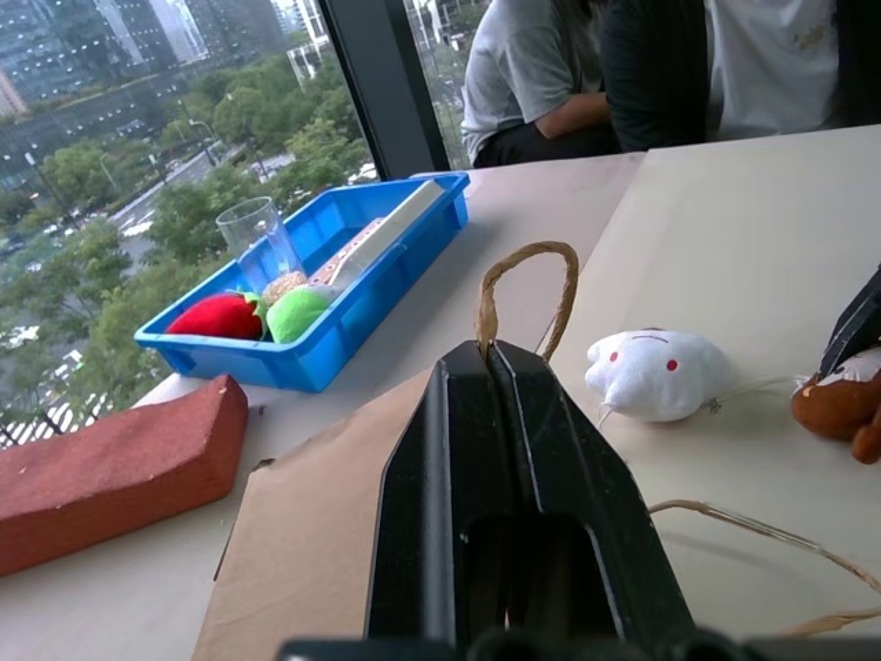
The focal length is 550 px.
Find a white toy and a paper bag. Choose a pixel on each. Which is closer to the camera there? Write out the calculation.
White toy: at (655, 375), depth ≈ 30.3 cm
Paper bag: at (295, 570), depth ≈ 19.8 cm
Depths: 19.8 < 30.3
Closer: paper bag
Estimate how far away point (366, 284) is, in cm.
48.8
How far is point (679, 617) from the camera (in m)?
0.057
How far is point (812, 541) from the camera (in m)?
0.240
